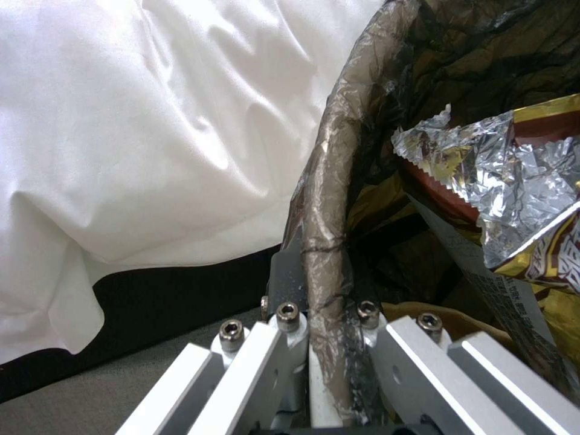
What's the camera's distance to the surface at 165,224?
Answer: 9.8 in.
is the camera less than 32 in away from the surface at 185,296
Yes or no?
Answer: Yes.
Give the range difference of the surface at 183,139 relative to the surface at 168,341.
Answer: -7.2 in.
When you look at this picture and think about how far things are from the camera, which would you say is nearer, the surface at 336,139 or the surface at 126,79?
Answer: The surface at 336,139.
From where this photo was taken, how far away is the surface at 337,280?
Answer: 4.2 in.
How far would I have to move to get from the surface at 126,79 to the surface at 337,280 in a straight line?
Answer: 7.7 in.
